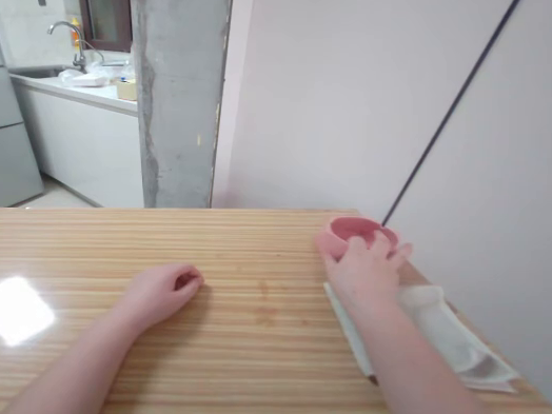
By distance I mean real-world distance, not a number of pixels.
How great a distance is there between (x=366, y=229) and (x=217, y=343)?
0.31 m

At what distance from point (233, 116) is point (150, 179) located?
1.253 feet

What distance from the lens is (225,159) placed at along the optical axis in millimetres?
807

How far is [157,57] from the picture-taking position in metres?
0.63

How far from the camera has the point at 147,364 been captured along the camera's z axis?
353 mm

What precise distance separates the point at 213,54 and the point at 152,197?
0.60 metres

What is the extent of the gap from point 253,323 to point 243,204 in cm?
47.9

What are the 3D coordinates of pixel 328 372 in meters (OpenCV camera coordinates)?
(0.044, 0.221, 0.406)

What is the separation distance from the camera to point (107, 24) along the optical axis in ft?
5.26

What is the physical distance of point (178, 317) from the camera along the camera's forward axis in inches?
16.27

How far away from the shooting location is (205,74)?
0.60 m

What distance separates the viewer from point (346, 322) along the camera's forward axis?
44.3cm

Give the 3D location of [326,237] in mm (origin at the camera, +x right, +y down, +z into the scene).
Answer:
(65, 56, 537)

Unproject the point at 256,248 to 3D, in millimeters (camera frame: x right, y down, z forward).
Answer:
(-35, 86, 554)

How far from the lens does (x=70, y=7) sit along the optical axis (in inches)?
56.86

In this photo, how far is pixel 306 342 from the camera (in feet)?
1.42
